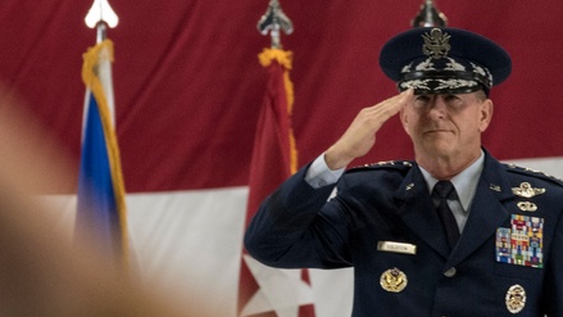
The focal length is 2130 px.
In the actual world, the flagpole located at [103, 26] is how far from the gold fringe on flag located at [121, 209]?
(a) 0.52 metres (b) 0.96 metres
Answer: (a)
what depth is the gold fringe on flag located at [121, 209] at
(a) 19.02 metres (b) 7.52 metres (c) 11.96 metres (d) 4.73 metres
Answer: (d)
The saluting general: more than 7.2 metres from the lens or not?
(a) No (b) Yes
Answer: (a)
